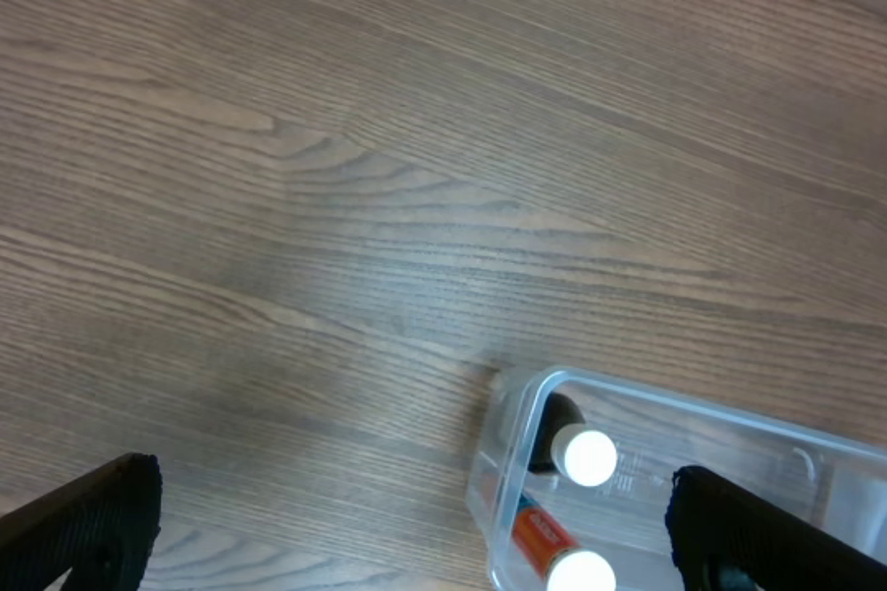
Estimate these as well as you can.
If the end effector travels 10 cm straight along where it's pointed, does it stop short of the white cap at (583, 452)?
yes
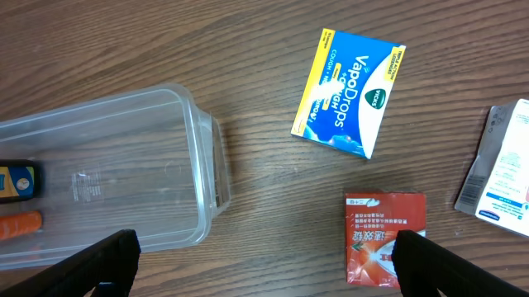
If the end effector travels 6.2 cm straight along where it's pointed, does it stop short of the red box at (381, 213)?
yes
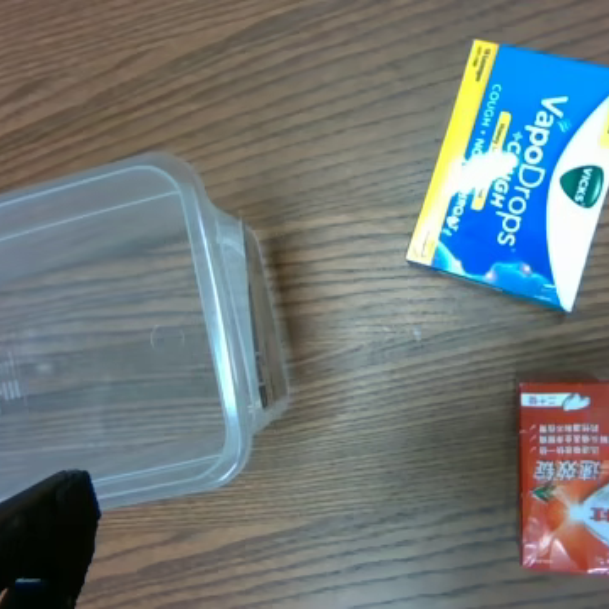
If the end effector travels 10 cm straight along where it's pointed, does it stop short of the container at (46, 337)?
yes
